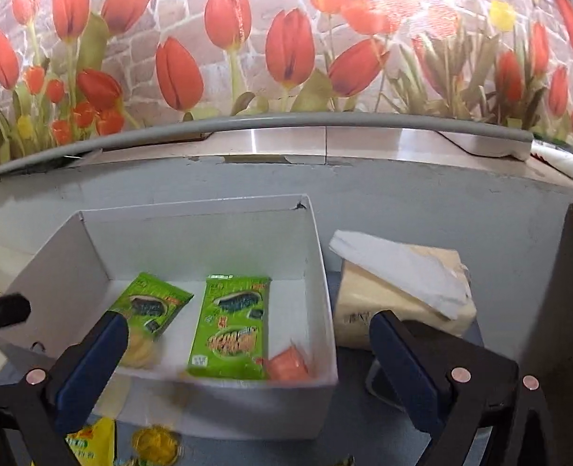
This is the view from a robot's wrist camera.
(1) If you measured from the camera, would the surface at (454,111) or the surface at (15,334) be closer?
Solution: The surface at (15,334) is closer to the camera.
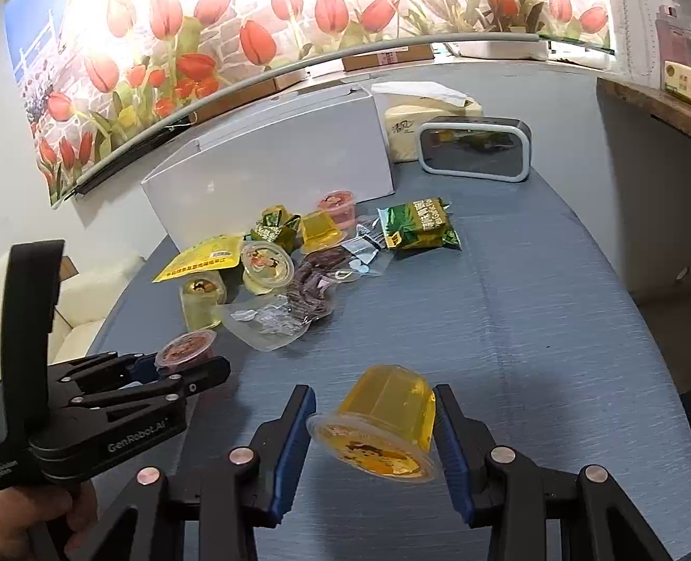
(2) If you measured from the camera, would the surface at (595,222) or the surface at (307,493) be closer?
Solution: The surface at (307,493) is closer to the camera.
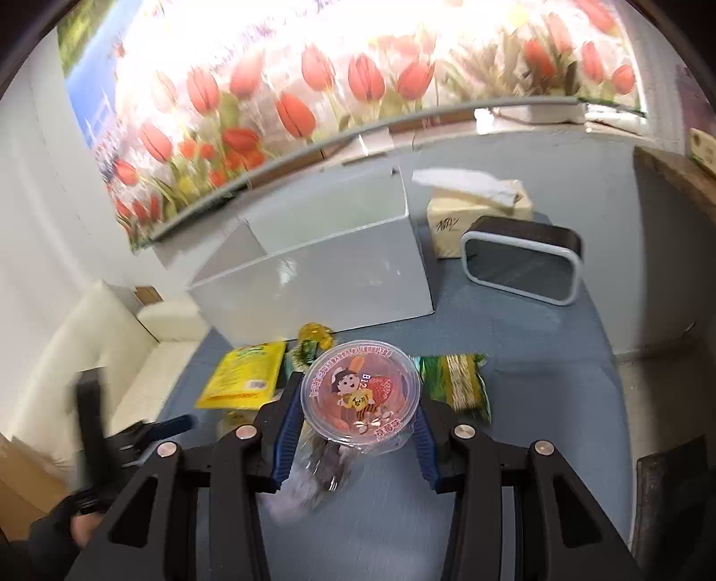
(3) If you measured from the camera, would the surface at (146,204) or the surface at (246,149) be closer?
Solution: The surface at (246,149) is closer to the camera.
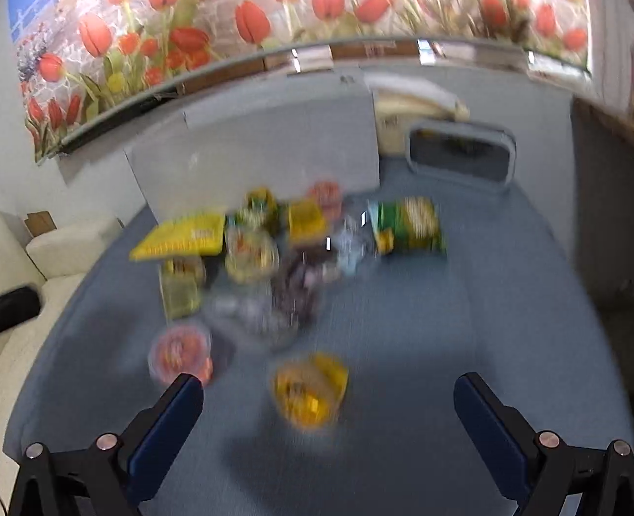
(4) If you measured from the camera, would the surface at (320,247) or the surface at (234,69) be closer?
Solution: The surface at (320,247) is closer to the camera.
